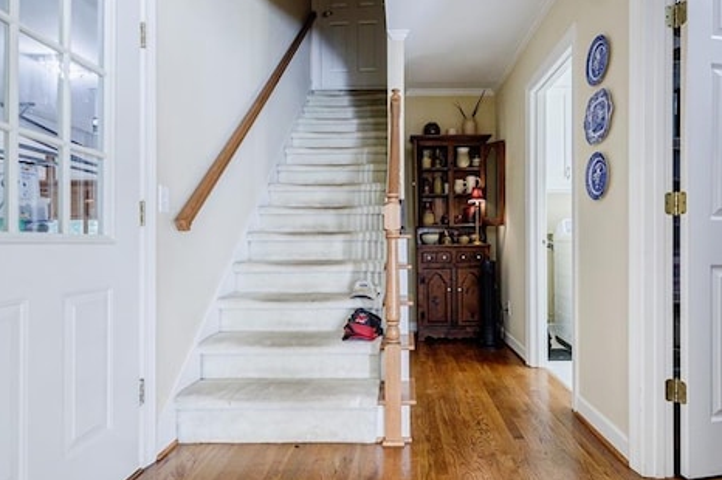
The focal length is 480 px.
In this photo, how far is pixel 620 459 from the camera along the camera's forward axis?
187 centimetres

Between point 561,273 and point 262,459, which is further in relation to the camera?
point 561,273

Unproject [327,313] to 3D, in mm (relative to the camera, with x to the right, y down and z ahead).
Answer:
(-176, 404, 2634)

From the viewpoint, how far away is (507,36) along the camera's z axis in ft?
11.0

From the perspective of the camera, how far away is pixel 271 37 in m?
3.79

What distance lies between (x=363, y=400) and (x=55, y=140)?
59.1 inches

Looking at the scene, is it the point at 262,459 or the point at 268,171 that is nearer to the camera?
the point at 262,459

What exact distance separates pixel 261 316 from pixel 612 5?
2262 millimetres

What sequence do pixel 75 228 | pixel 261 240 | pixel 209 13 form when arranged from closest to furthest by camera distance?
pixel 75 228 < pixel 209 13 < pixel 261 240

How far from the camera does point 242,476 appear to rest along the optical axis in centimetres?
185

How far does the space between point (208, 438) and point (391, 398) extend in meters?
0.83

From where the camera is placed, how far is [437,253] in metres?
4.18

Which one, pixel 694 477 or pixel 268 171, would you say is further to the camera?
pixel 268 171

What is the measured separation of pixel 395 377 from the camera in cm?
207

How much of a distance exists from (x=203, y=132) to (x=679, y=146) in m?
2.16

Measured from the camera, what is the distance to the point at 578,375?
2.39 m

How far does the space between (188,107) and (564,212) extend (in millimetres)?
3476

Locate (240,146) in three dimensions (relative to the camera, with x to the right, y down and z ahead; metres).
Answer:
(-0.73, -0.58, 3.03)

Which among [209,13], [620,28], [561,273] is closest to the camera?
[620,28]

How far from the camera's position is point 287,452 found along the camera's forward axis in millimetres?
2033

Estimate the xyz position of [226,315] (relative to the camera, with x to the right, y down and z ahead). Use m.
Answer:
(-0.73, 0.42, 2.69)

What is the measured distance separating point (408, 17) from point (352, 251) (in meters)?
1.55

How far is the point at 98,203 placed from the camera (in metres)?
1.72
